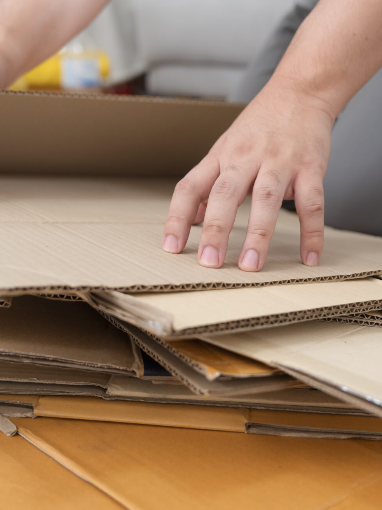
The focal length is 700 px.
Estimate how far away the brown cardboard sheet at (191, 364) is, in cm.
43.6
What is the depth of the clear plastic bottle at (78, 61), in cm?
199.7
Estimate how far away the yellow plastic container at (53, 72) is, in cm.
208.2
